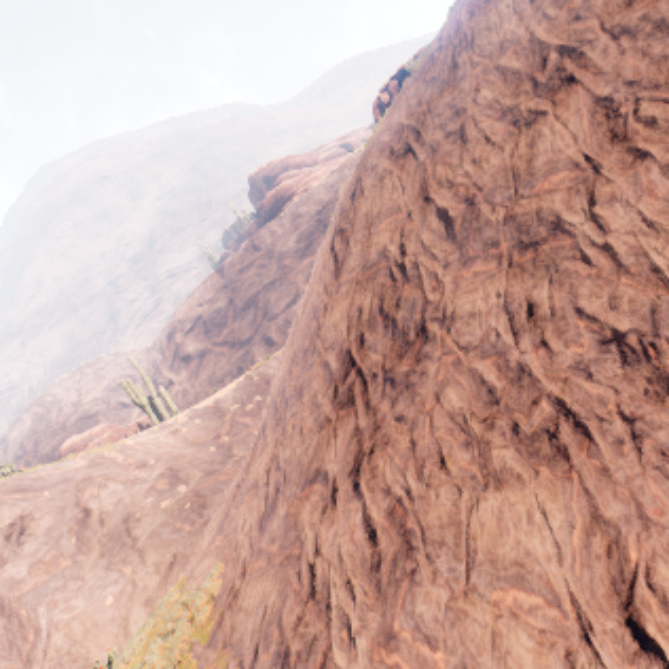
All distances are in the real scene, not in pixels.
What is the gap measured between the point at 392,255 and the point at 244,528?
4.41m

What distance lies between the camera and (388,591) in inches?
249

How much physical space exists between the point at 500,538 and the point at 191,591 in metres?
6.55

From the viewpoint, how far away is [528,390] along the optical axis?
6.00 metres

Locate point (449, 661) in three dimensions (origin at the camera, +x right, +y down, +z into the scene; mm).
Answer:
(923, 2483, 5542)

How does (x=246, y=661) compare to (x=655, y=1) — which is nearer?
(x=655, y=1)

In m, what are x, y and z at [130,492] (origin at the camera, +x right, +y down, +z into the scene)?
(-7.68, 5.83, 27.94)

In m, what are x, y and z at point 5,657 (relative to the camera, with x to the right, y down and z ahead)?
(-9.19, 8.95, 21.63)

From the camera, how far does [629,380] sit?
521 centimetres

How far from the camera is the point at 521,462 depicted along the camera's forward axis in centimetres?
577

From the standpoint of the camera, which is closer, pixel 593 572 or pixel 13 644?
pixel 593 572

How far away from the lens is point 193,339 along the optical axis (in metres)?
58.1

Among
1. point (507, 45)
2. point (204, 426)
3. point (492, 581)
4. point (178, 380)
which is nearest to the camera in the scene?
point (492, 581)

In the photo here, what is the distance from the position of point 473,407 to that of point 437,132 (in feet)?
14.4

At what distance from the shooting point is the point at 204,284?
6039cm

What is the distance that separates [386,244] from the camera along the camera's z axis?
9.35 m

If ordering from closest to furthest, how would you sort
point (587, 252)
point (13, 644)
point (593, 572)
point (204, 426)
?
point (593, 572) < point (587, 252) < point (13, 644) < point (204, 426)

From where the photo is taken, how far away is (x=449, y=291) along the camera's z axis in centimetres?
758

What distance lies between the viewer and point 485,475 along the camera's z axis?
603 cm

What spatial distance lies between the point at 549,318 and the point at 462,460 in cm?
153

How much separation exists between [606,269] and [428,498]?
265 cm

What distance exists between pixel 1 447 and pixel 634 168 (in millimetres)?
74031

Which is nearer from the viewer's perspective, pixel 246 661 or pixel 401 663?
pixel 401 663
